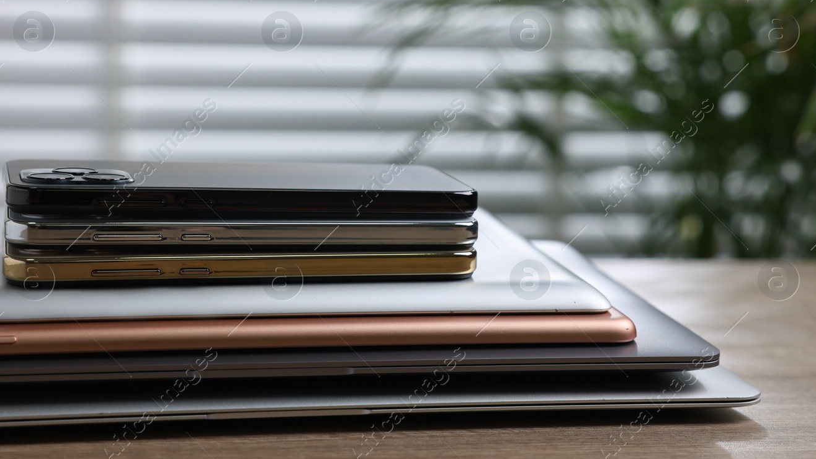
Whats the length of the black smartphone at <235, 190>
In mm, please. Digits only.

147

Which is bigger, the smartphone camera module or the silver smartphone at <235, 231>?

silver smartphone

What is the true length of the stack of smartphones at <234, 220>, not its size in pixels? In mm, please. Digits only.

146

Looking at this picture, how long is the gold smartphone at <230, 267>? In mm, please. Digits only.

146

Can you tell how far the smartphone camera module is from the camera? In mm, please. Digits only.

399

